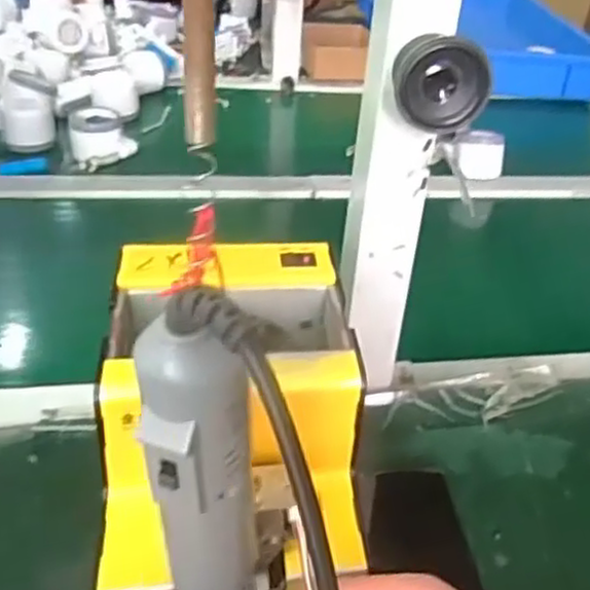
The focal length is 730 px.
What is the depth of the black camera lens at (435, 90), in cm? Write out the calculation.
Edge pixels: (441, 34), (441, 135)
Real span ≈ 5.7 cm
Apparent span = 135 - 34 = 101 px
Distance = focal length * real span / apparent span = 730 * 5.7 / 101 = 41.2 cm
